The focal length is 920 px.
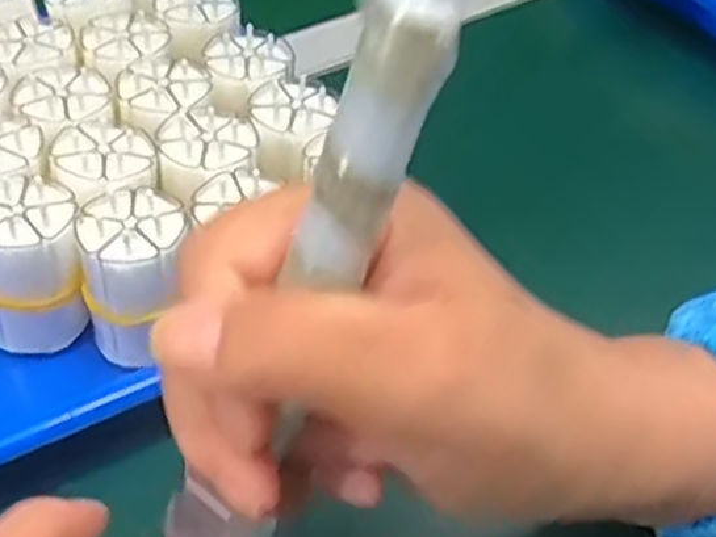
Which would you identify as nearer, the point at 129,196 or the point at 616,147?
the point at 129,196

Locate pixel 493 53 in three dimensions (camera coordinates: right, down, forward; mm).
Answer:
(94, -150, 645)

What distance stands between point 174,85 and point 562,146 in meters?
0.36

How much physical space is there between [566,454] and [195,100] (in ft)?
0.74

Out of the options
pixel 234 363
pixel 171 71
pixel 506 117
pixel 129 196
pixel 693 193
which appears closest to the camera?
pixel 234 363

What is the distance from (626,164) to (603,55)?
0.08 m

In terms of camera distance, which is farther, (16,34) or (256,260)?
(16,34)

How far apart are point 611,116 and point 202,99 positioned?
333 millimetres

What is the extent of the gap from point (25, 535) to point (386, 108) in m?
0.12

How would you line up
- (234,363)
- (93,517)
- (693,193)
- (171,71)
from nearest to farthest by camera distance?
(234,363) < (93,517) < (171,71) < (693,193)

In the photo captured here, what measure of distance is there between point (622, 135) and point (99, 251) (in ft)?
1.36

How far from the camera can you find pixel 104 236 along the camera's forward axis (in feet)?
1.02

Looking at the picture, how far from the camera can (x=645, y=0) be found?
1.892ft

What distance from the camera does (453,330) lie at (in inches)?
7.40

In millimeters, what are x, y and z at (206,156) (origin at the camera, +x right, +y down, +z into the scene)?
(-57, -42, 343)

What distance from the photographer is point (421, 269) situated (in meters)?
0.20

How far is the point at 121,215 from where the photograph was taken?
1.040ft

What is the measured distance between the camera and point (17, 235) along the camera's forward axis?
30.8cm

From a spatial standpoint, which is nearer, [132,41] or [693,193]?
[132,41]

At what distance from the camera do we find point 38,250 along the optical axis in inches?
12.17

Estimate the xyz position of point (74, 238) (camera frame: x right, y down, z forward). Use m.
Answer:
(-0.097, -0.010, 0.309)

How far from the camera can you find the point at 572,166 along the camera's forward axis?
65.8cm

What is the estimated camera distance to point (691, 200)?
0.60 m
